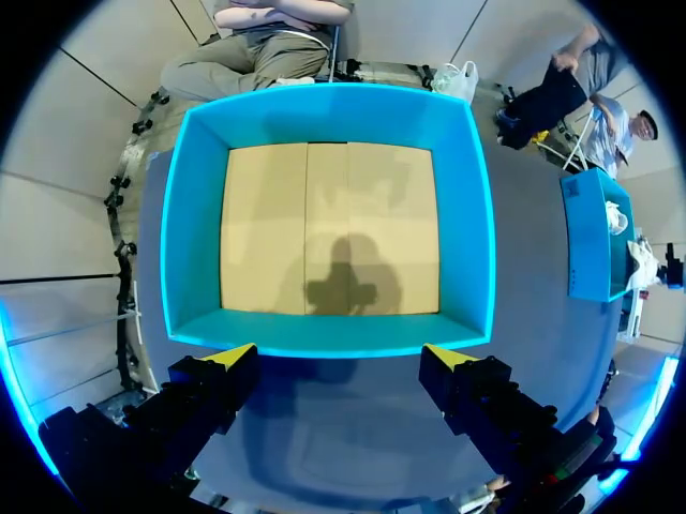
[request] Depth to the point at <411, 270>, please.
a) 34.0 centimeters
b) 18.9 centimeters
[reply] a
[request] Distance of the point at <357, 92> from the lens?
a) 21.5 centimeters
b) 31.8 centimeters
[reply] a
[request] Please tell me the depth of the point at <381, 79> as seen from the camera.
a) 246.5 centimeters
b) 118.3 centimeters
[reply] b
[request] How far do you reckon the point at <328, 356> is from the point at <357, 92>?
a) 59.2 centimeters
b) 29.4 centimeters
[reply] b
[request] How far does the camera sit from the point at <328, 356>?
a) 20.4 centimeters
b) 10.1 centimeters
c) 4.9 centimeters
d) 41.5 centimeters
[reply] a
